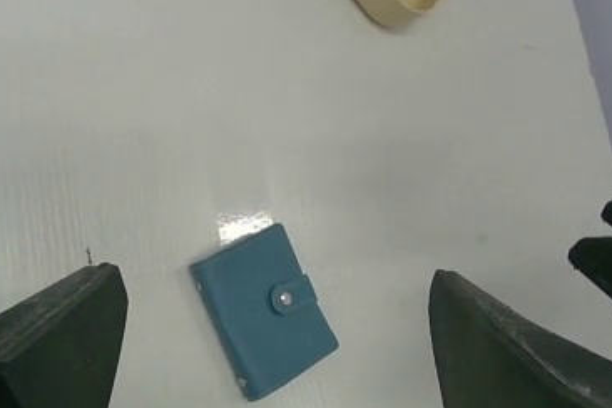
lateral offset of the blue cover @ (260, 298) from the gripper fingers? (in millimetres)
22 millimetres to the left.
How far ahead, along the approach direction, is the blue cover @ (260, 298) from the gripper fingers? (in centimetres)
15.6 centimetres or so.
